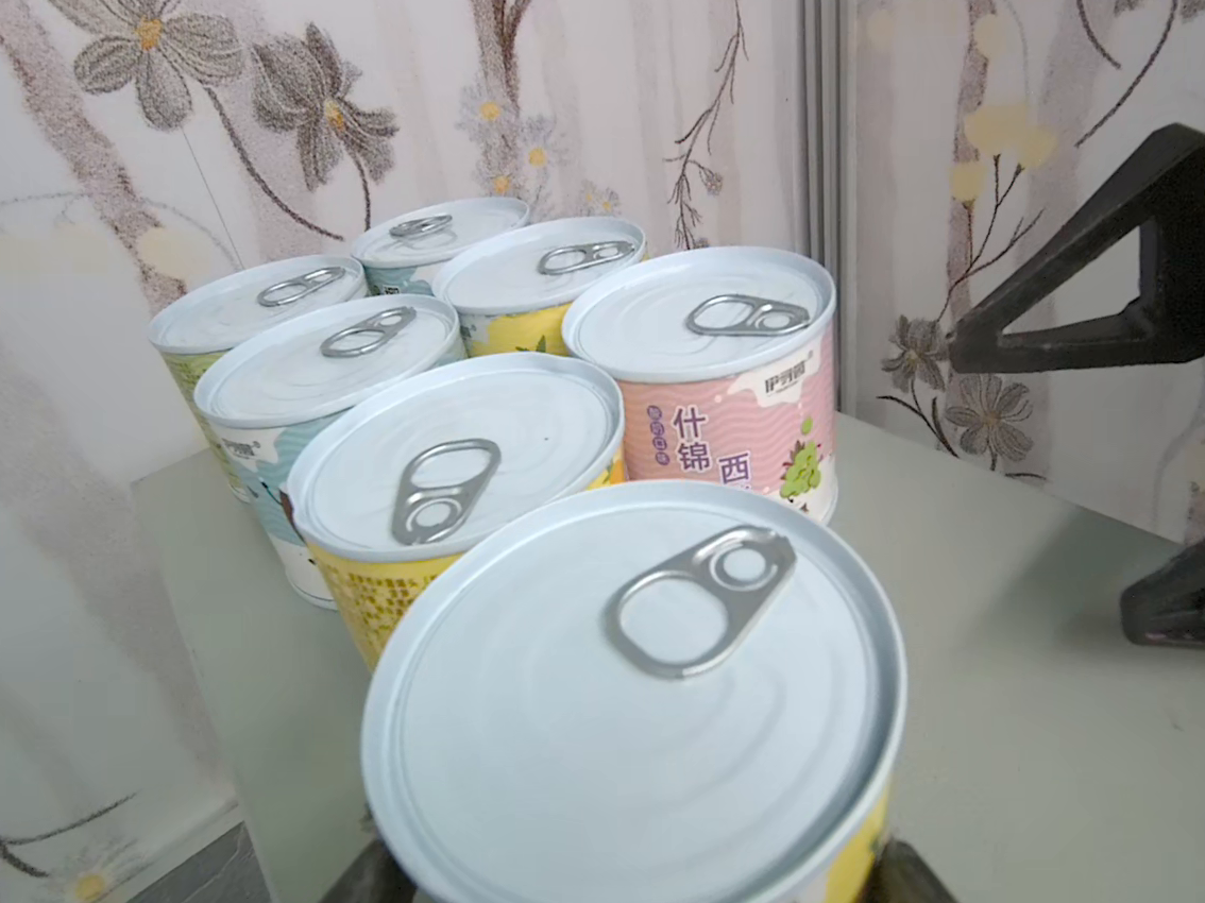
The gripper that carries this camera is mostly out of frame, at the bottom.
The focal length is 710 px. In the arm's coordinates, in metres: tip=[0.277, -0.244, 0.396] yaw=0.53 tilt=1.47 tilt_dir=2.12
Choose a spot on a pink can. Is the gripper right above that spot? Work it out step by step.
Pink can: at (713, 325)
Spot straight below the gripper: (634, 872)
Error right in the picture ≈ 0.023 m
Error up in the picture ≈ 0.123 m
Picture right, in the arm's axes = (cos(yaw), sin(yaw)) = (cos(0.53), sin(0.53)) = (0.863, 0.506)
Picture up, in the arm's axes = (-sin(yaw), cos(yaw)) = (-0.506, 0.863)
Move = error right × picture right + error up × picture up = 0.023 × (0.863, 0.506) + 0.123 × (-0.506, 0.863) = (-0.042, 0.118) m
New position = tip + move = (0.277, -0.244) + (-0.042, 0.118) = (0.235, -0.126) m
Length of the move = √((-0.042)² + 0.118²) = 0.125 m
Lined up (within 0.02 m)? 0.125 ≥ 0.02, so no
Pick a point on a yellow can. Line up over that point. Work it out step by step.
Yellow can: at (493, 436)
Spot straight below the gripper: (634, 872)
Error right in the picture ≈ -0.030 m
Error up in the picture ≈ 0.087 m
Picture right, in the arm's axes = (cos(yaw), sin(yaw)) = (cos(0.53), sin(0.53)) = (0.863, 0.506)
Picture up, in the arm's axes = (-sin(yaw), cos(yaw)) = (-0.506, 0.863)
Move = error right × picture right + error up × picture up = -0.030 × (0.863, 0.506) + 0.087 × (-0.506, 0.863) = (-0.070, 0.060) m
New position = tip + move = (0.277, -0.244) + (-0.070, 0.060) = (0.207, -0.184) m
Length of the move = √((-0.070)² + 0.060²) = 0.092 m
Lined up before moving (within 0.02 m)? 0.092 ≥ 0.02, so no
